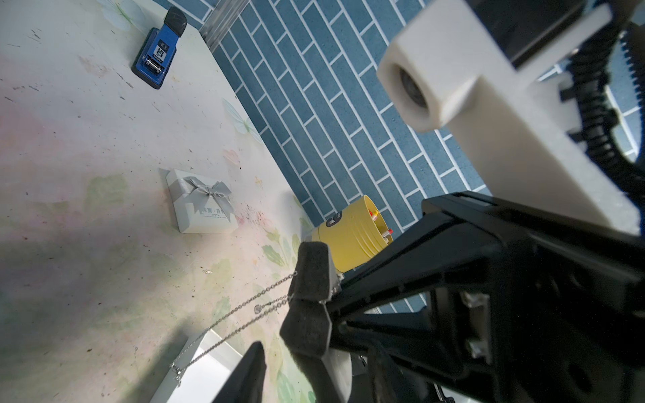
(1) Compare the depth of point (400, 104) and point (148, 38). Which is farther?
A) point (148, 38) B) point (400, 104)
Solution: A)
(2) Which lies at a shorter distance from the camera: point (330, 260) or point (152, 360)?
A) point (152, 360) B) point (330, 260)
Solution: B)
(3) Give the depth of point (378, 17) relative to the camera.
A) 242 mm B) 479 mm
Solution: B)
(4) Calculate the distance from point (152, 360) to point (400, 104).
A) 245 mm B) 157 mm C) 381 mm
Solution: A)
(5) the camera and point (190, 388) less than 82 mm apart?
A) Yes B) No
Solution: B)
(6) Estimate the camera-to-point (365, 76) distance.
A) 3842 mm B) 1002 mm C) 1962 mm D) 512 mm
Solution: D)
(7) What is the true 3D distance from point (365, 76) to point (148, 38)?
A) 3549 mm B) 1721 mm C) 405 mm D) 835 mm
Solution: C)
